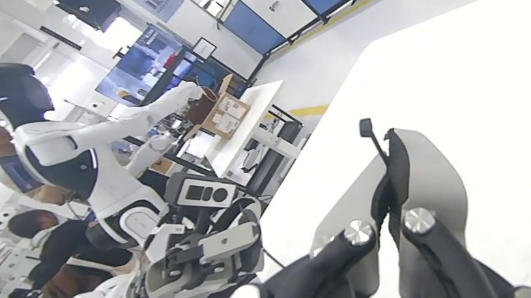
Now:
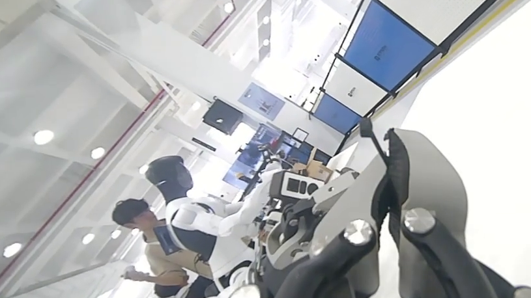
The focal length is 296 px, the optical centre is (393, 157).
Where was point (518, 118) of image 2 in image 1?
[472, 142]
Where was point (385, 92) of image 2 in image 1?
[314, 14]
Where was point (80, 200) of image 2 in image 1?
out of view
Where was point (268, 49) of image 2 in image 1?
out of view
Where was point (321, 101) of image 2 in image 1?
[234, 8]
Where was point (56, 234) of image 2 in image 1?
out of view
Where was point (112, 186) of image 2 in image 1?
out of view
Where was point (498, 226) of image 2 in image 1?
hidden
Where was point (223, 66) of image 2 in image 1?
out of view
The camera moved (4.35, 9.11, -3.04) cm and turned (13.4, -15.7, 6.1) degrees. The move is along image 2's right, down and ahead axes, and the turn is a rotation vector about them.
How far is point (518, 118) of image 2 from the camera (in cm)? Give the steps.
Match in image 1: (472, 142)
Lens distortion: small
Without the rotation = (472, 142) rotated by (-13.4, 15.7, -6.1) degrees = (572, 200)
Disparity in y = 200 - 118 = 82 px
Pixels from centre = 200 - 157 = 43 px
Depth = (focal length * move down - pixels from centre * move ahead) / disparity = (296 * 9.11 - 43 * (-3.04)) / 82 = (2696.56 - (-130.72)) / 82 = 2827.28 / 82 = 34.5 cm
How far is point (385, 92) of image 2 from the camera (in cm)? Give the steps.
Match in image 1: (314, 14)
Lens distortion: small
Without the rotation = (314, 14) rotated by (-13.4, 15.7, -6.1) degrees = (390, 100)
Disparity in y = 100 - 92 = 8 px, too small to triangulate
Depth by eye ≈ 421.2 cm
